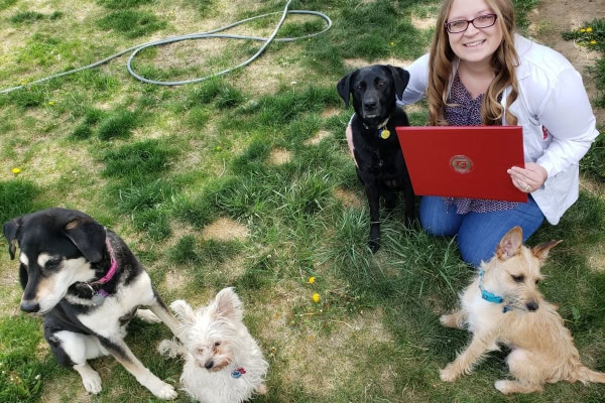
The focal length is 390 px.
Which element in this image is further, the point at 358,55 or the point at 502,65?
the point at 358,55

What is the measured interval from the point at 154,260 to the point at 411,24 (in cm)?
497

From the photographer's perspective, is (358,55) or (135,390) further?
(358,55)

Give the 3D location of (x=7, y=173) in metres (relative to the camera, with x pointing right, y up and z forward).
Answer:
(-3.48, 0.33, 4.64)

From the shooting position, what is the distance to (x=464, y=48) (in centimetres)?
250

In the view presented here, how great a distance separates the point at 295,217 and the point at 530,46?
223cm

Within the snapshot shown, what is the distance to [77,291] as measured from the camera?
244 cm

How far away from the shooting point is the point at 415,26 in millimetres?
5926

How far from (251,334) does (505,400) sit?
70.2 inches

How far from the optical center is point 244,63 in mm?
5648

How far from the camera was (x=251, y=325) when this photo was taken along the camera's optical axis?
307 cm

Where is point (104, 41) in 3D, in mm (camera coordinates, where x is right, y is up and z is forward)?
(-3383, 2729, 6723)

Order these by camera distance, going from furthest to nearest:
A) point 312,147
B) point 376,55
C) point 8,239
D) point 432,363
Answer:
point 376,55 → point 312,147 → point 432,363 → point 8,239

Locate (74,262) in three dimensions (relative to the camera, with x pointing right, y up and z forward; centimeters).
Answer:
(-133, -36, 230)

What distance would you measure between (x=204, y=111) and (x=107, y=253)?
3.01 metres

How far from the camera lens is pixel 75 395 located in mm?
2844

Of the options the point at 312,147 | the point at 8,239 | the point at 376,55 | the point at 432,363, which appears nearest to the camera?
the point at 8,239

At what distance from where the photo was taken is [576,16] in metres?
5.50

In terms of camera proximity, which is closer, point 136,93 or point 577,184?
point 577,184

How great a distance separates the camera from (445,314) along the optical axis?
2971 millimetres

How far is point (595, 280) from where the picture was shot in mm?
2996

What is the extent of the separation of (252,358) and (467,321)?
59.0 inches

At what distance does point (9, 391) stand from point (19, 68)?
5546 millimetres
